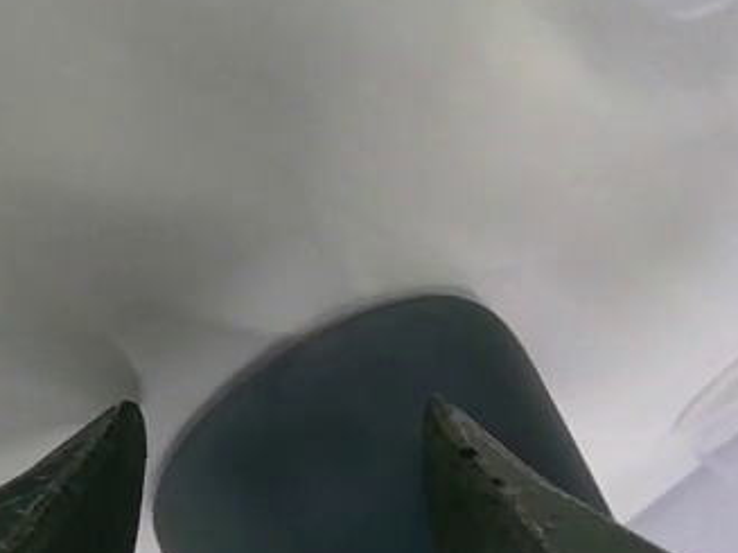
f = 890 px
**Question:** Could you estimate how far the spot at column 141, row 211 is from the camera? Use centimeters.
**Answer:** roughly 11.5 cm

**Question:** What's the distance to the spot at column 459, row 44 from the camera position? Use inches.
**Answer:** roughly 5.0 in

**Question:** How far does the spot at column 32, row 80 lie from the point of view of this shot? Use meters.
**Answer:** roughly 0.091 m

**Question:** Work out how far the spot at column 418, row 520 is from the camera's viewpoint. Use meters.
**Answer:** roughly 0.171 m

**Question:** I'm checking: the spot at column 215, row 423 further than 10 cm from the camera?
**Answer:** yes

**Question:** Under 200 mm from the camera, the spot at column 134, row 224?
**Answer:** yes

